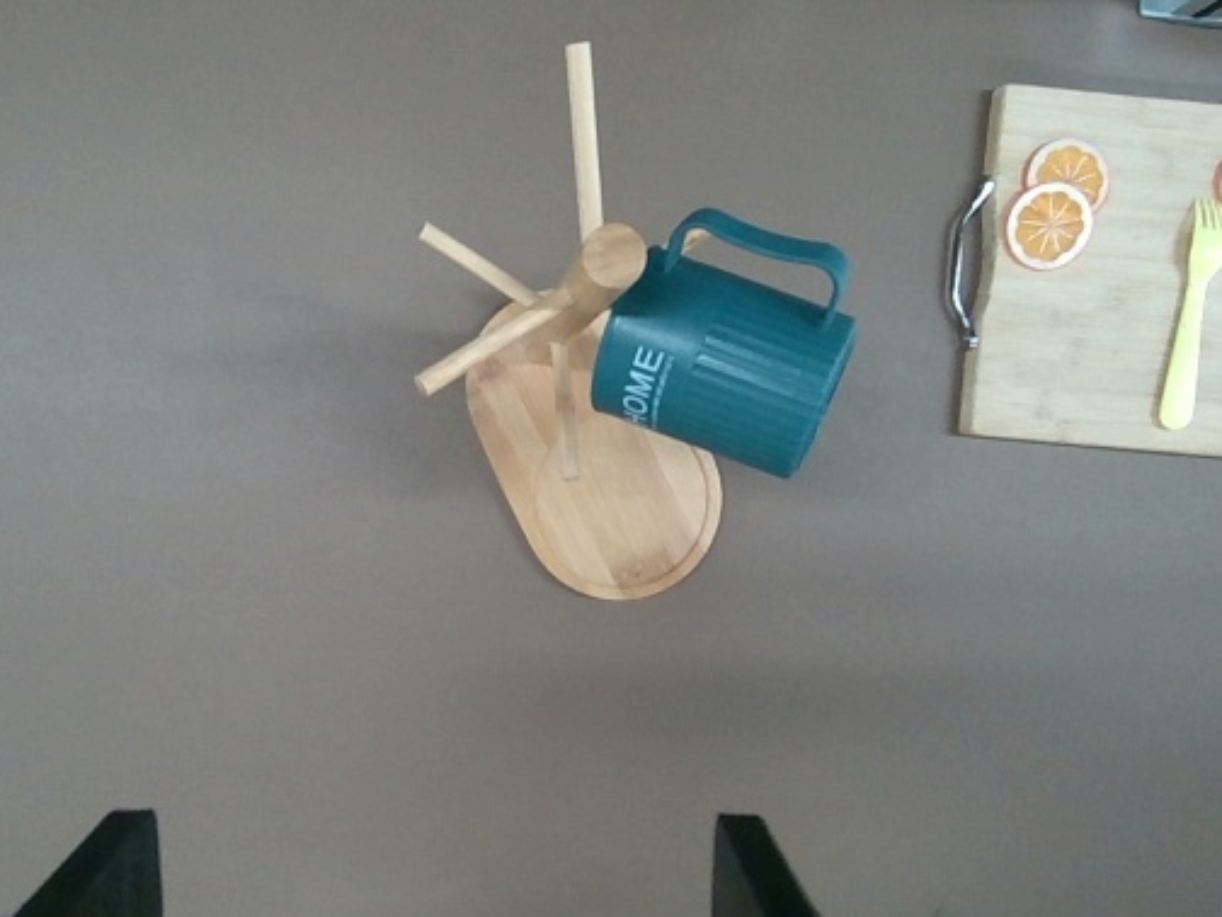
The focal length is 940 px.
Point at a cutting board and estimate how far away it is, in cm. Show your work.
Position in the image: (1065, 369)
Edges: (1109, 448), (1141, 100)
Apparent size = √((1141 - 1109)² + (448 - 100)²) = 349 px
Physical size ≈ 23.8 cm
Distance = focal length × physical size / apparent size = 940 × 23.8 / 349 = 64.1 cm
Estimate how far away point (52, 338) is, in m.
0.62
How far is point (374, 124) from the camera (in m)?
0.62
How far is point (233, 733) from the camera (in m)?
0.64
